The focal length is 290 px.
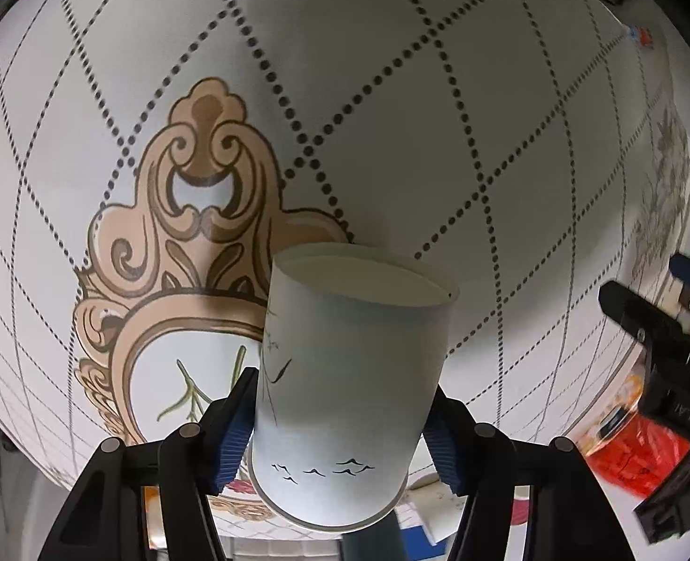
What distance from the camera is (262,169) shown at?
9.0 cm

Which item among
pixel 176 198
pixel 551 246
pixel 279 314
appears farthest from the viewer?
pixel 551 246

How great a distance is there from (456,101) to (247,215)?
0.087 metres

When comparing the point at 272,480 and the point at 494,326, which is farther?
the point at 494,326

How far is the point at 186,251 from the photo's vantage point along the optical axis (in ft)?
0.324

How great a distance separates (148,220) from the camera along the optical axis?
9.0 cm

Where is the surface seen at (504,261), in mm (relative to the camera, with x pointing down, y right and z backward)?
(-10, 75, -122)

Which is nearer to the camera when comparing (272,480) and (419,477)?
(272,480)

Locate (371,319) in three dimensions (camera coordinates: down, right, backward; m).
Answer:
(0.008, 0.005, -0.059)

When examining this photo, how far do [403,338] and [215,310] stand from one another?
85mm

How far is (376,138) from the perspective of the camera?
0.090m

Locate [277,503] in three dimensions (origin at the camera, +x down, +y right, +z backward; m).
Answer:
(0.079, -0.024, -0.078)

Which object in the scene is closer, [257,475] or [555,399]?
[257,475]

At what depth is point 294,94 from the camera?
3.13 inches

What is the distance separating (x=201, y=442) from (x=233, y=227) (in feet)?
0.238

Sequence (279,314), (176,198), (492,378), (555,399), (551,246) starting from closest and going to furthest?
1. (279,314)
2. (176,198)
3. (551,246)
4. (492,378)
5. (555,399)

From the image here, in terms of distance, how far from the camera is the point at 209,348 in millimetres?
122

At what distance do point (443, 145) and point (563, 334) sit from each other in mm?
160

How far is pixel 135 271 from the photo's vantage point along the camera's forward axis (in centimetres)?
9.9

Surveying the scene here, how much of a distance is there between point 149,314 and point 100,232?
1.72 inches

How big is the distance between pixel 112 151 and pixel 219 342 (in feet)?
0.313

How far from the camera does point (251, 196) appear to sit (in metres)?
0.094

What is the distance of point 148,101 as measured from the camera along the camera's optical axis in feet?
0.227
